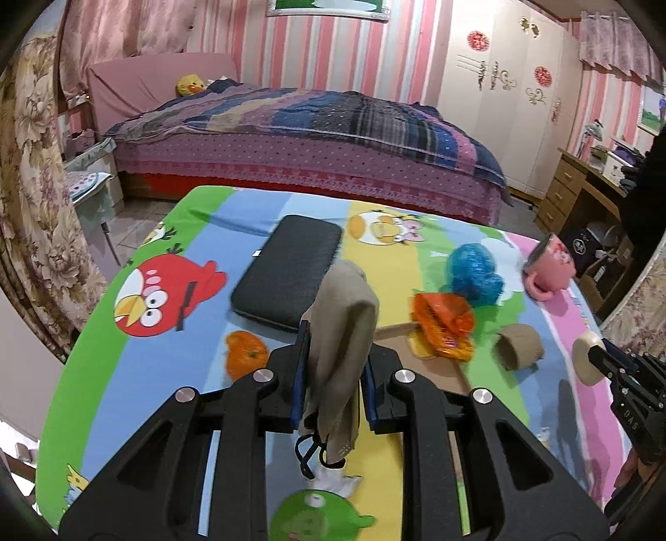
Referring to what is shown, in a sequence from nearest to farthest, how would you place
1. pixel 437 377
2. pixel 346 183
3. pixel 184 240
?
pixel 437 377 < pixel 184 240 < pixel 346 183

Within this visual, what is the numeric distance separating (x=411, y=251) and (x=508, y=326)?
0.15 meters

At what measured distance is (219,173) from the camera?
3.444ft

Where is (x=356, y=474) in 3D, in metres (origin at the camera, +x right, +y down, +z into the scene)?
(0.017, 0.145, 0.134)

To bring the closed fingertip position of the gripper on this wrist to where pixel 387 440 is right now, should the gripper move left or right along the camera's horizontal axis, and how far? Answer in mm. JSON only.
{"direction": "right", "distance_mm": 41}

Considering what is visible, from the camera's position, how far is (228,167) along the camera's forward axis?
1031 millimetres

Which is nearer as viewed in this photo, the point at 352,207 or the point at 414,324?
the point at 414,324

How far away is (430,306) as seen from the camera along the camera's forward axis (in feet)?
0.77

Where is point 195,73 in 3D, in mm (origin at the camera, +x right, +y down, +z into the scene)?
(-1267, -1760, 1614)

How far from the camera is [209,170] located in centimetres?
104.6

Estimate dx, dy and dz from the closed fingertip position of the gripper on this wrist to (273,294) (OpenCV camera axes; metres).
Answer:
(-0.054, -0.008, 0.100)

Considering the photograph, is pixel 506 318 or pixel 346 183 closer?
pixel 506 318

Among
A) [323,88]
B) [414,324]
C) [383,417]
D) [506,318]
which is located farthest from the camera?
[323,88]

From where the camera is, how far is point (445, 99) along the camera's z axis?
1.75 m

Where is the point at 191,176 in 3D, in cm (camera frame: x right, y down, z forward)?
(-69.7, -43.5, 107.8)

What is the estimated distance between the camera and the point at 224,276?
10.17 inches

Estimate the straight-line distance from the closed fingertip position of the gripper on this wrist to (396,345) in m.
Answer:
0.11

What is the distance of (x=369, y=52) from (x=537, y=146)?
199.0 cm

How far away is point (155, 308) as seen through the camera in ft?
0.70

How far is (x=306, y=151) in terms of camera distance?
3.141 ft

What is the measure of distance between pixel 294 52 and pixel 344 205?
2.87 m

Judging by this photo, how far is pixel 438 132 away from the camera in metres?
0.91

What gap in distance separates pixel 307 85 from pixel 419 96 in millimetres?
1238

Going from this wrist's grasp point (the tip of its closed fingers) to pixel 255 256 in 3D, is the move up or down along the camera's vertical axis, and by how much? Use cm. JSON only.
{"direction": "up", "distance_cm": 4.4}

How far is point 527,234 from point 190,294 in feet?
6.93

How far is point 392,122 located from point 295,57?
2.20 m

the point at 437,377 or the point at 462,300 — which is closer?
the point at 437,377
